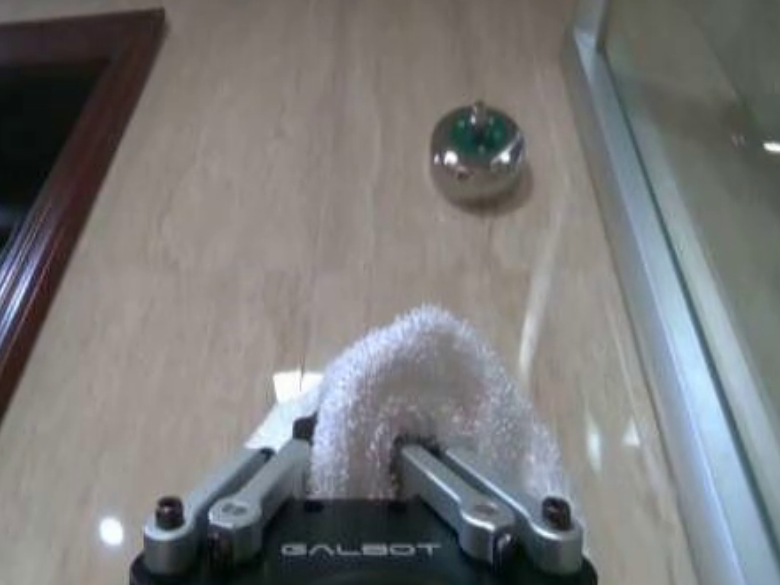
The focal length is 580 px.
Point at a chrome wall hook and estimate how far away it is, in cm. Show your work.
Location: (475, 153)
Edge pixels: (431, 153), (523, 153)
Span in pixels = 523 - 431 = 92 px
Real span ≈ 8.2 cm
Depth = focal length × real span / span in pixels = 580 × 8.2 / 92 = 51.7 cm
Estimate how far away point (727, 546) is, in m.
0.311
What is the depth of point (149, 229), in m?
0.561
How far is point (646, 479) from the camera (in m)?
0.356
